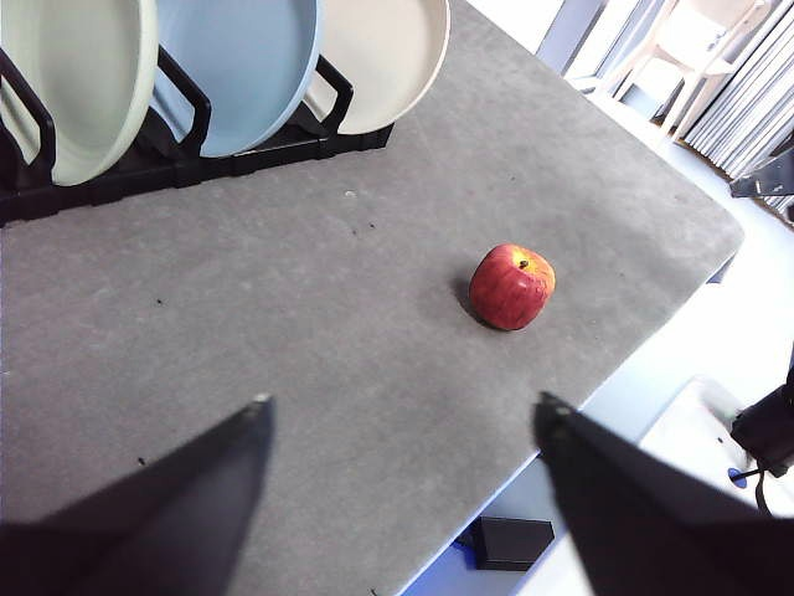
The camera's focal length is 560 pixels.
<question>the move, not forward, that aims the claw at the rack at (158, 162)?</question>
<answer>Left: 20.8 cm and up: 1.3 cm.</answer>
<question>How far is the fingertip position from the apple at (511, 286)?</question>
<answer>35.3 cm.</answer>
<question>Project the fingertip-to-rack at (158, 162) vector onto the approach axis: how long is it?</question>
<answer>37.0 cm.</answer>
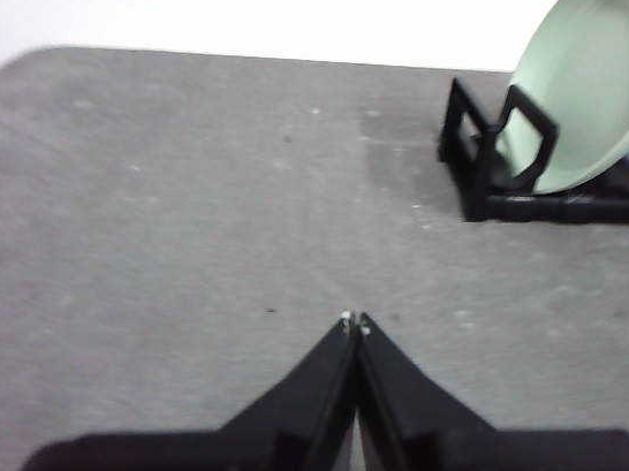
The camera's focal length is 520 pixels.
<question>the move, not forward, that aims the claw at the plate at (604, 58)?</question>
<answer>Right: 20.4 cm and up: 4.9 cm.</answer>
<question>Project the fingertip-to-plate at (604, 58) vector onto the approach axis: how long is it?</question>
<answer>33.7 cm.</answer>
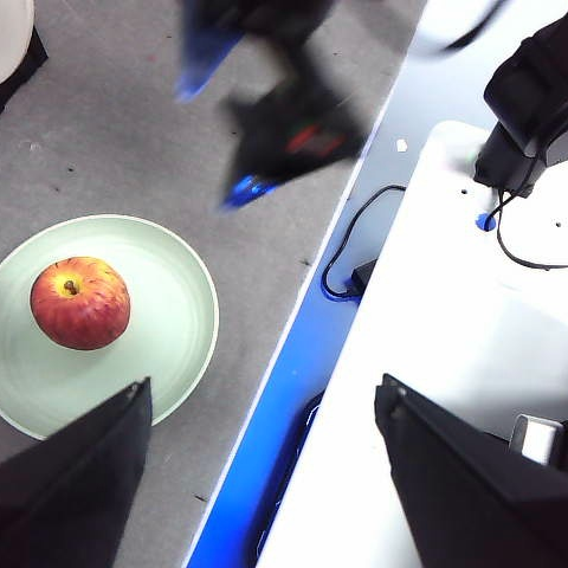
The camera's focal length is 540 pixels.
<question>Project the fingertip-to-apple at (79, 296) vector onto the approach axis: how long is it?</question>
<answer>24.3 cm.</answer>
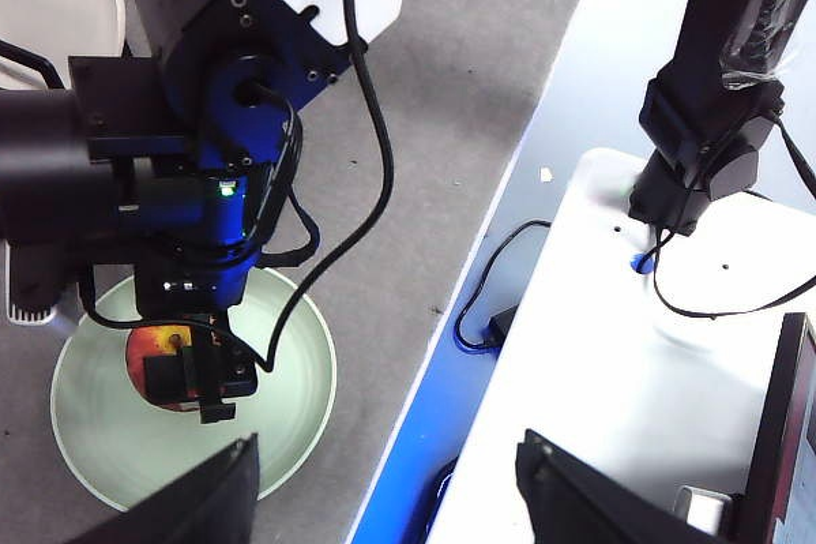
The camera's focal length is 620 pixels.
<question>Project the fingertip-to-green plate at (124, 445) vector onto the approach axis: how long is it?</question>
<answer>27.0 cm.</answer>
